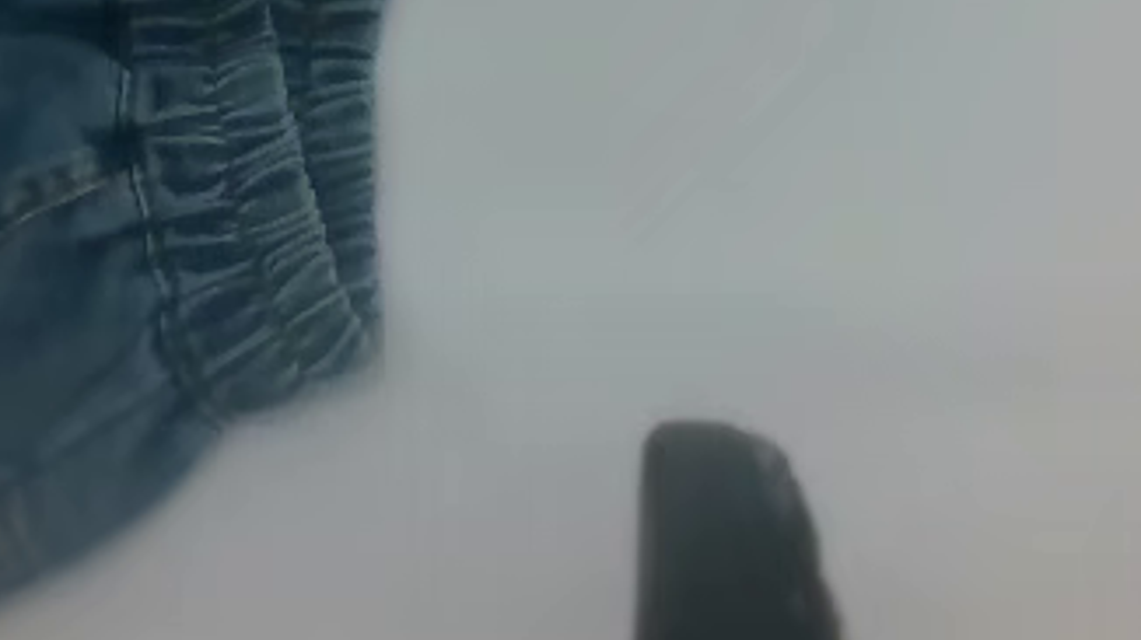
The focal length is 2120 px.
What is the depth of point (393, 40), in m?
0.550
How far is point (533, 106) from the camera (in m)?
0.533
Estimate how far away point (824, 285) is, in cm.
49.4
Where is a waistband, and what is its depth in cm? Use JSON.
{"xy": [260, 54], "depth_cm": 54.1}
